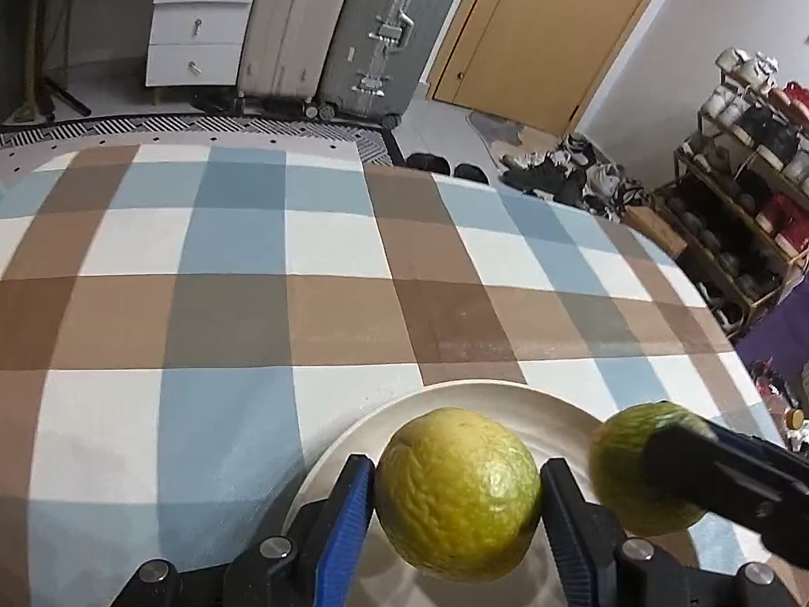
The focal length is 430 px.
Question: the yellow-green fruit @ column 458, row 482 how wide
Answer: 1.8 inches or so.

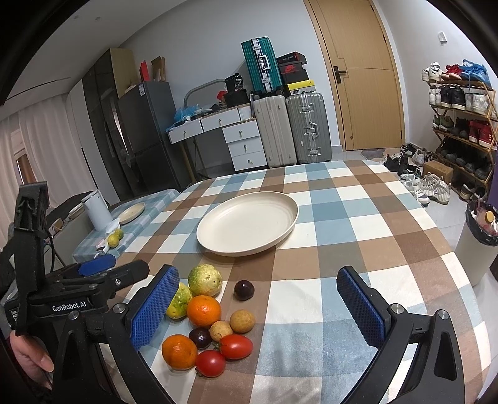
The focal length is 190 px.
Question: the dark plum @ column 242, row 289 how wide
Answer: 1.0 inches or so.

